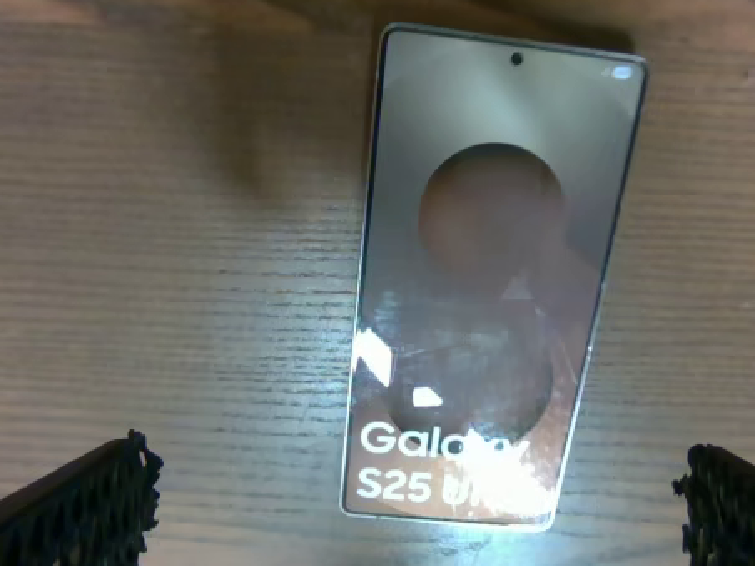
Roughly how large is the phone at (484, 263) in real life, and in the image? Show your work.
Actual size ≈ 16.1 cm
Edges: (449, 521), (516, 40)
Size in pixels = √((516 - 449)² + (521 - 40)²) = 486 px
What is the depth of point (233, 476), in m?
0.195
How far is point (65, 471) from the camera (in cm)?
7.9
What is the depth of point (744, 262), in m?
0.184
